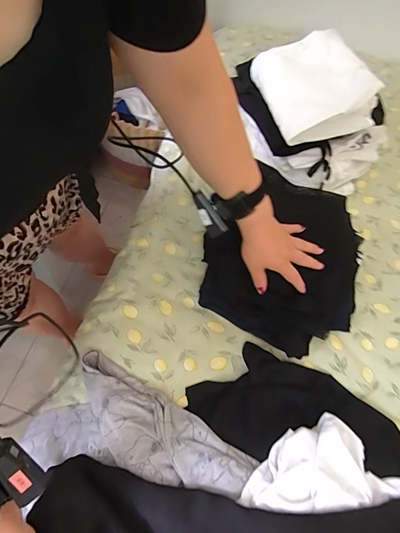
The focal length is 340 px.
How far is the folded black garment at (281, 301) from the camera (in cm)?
60.1
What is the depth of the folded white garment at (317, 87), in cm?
63.8
